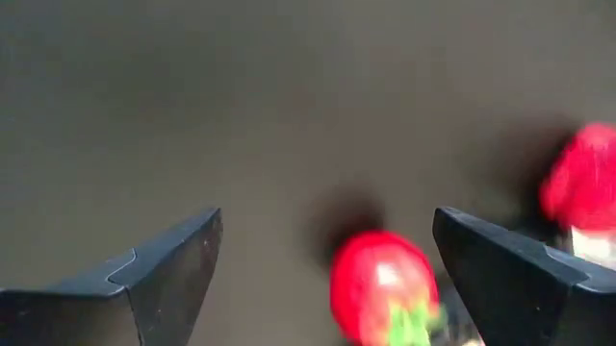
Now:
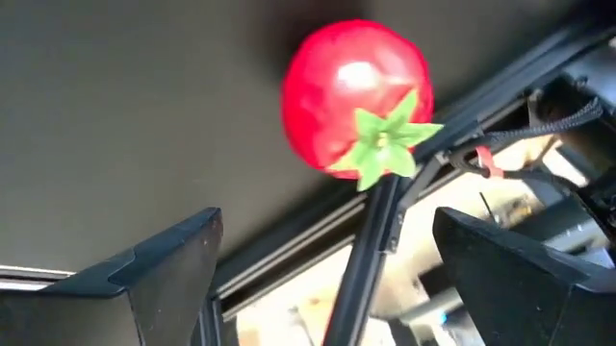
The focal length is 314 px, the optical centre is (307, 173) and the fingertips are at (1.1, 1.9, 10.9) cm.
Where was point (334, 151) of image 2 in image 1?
[370, 325]
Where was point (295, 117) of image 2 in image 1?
[341, 297]
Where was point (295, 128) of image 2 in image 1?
[341, 305]
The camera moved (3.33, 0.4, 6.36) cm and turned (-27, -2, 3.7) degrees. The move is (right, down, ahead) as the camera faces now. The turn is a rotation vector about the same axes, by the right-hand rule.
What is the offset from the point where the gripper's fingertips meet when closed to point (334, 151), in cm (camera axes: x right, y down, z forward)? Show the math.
Match in image 1: (370, 325)
Lens distortion: small
With the camera's turn undone = (370, 325) rotated by (27, 2, -3.7) degrees = (379, 163)
Shift in x = 379 − 334 = 45 px
Pixels from centre = 379 − 307 = 72 px
Depth = (focal length × move right − pixels from centre × move ahead) / shift = (314 × 3.33 − 72 × 6.36) / 45 = (1045.62 − 457.92) / 45 = 587.7 / 45 = 13.1 cm
Right of the camera = (x − centre x) × depth / focal length = (334 − 307) × 13.1 / 314 = 1.1 cm
Down from the camera = (y − centre y) × depth / focal length = (151 − 173) × 13.1 / 314 = -0.9 cm
Offset = (right, down, depth) − fingertips = (1.1, -0.9, 13.1) − (1.1, 1.9, 10.9) = (0.0, -2.8, 2.2) cm
Is that point where the fingertips would close? no
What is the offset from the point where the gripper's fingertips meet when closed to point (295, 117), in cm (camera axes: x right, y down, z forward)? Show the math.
Match in image 1: (341, 297)
Lens distortion: small
With the camera's turn undone = (341, 297) rotated by (27, 2, -3.7) degrees = (353, 141)
Shift in x = 353 − 295 = 58 px
Pixels from centre = 353 − 307 = 46 px
Depth = (focal length × move right − pixels from centre × move ahead) / shift = (314 × 3.33 − 46 × 6.36) / 58 = (1045.62 − 292.56) / 58 = 753.06 / 58 = 13.0 cm
Right of the camera = (x − centre x) × depth / focal length = (295 − 307) × 13.0 / 314 = -0.5 cm
Down from the camera = (y − centre y) × depth / focal length = (117 − 173) × 13.0 / 314 = -2.3 cm
Offset = (right, down, depth) − fingertips = (-0.5, -2.3, 13.0) − (1.1, 1.9, 10.9) = (-1.6, -4.2, 2.1) cm
Is that point where the fingertips would close? no
